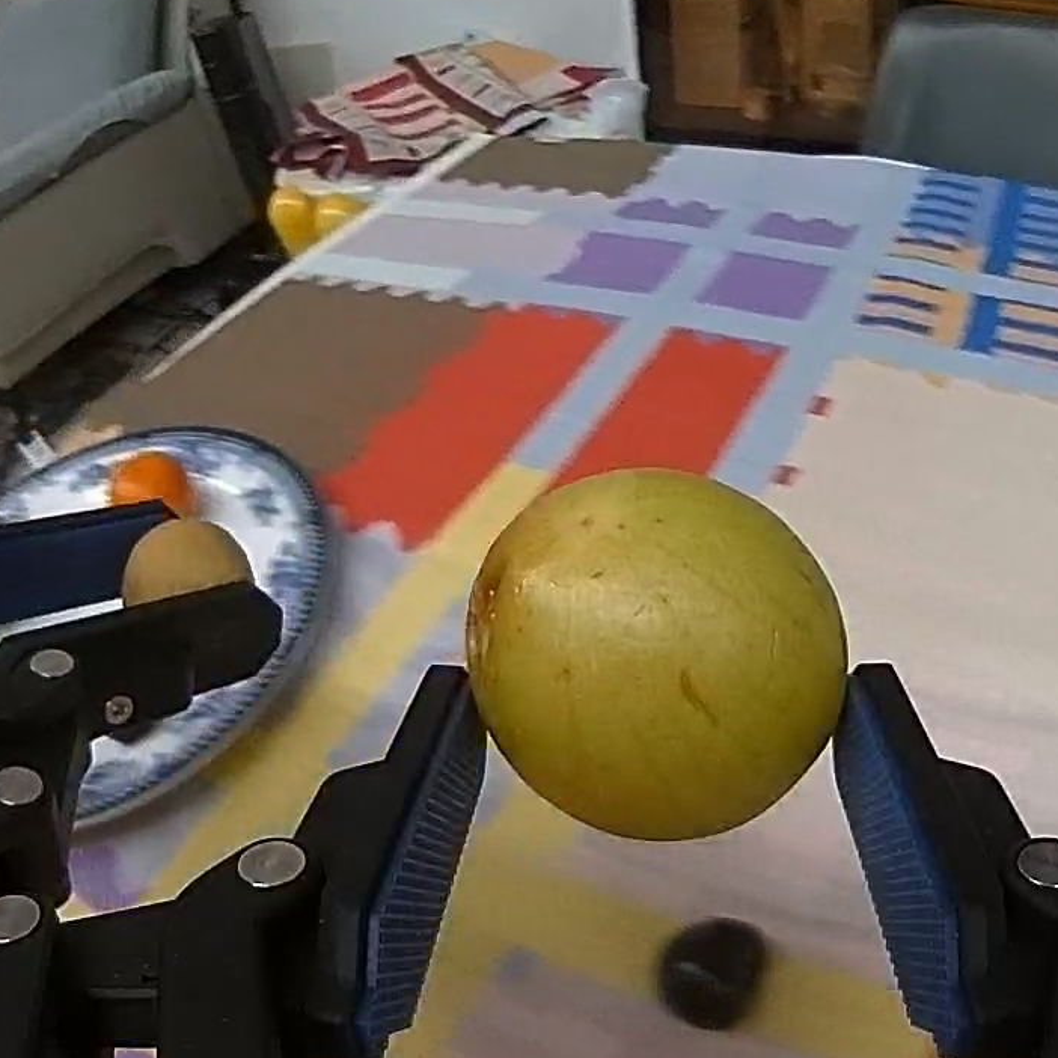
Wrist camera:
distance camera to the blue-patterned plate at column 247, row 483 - 37 centimeters
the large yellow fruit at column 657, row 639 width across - 4 centimeters
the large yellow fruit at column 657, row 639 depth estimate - 10 centimeters
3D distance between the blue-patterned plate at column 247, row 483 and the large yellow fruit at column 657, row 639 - 33 centimeters
